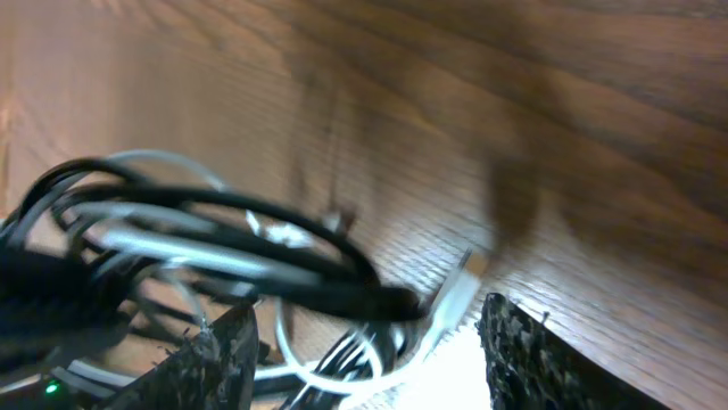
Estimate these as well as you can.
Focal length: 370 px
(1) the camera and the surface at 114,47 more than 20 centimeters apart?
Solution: Yes.
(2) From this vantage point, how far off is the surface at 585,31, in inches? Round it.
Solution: Approximately 4 inches.
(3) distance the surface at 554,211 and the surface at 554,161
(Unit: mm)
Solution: Approximately 16 millimeters.
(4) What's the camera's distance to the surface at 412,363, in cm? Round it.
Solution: Approximately 15 centimeters.
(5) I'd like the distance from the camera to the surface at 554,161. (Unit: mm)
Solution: Approximately 118 millimeters.
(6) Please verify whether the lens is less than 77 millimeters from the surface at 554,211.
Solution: No.
